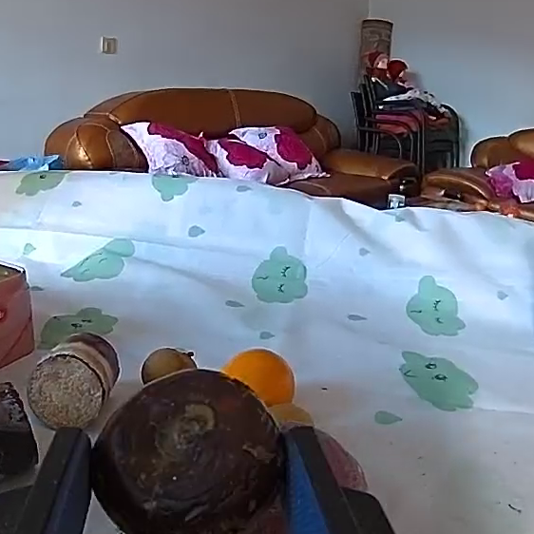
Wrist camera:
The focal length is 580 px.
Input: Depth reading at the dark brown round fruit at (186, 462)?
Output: That's 10.8 cm.
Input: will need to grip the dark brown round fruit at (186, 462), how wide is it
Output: Approximately 3.7 cm.
